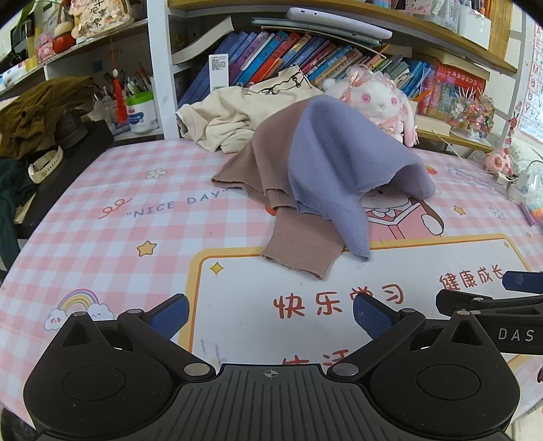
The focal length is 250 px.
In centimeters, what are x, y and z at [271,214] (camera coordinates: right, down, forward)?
(-0.2, -2.7, 33.0)

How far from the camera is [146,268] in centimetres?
26.0

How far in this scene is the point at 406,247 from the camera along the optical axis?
289 millimetres

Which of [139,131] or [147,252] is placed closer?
[147,252]

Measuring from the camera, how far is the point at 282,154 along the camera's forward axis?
34.3 centimetres

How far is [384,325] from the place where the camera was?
0.101 metres

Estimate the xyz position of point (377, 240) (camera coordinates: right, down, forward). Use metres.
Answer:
(0.132, 0.006, 0.300)

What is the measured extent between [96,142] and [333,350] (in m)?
0.639

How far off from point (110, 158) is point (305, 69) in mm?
490

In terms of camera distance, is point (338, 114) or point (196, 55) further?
point (196, 55)

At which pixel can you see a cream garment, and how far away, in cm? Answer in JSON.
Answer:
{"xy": [230, 115], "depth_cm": 46.6}

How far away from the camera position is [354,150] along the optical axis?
0.846 feet

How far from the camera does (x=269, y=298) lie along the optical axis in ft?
0.784

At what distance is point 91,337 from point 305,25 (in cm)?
59.3

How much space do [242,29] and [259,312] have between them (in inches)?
23.38

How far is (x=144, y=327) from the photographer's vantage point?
0.079m

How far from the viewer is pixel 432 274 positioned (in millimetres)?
259

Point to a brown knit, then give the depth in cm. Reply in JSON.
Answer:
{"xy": [268, 166], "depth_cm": 34.7}

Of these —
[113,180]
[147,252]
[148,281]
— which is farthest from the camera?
[113,180]
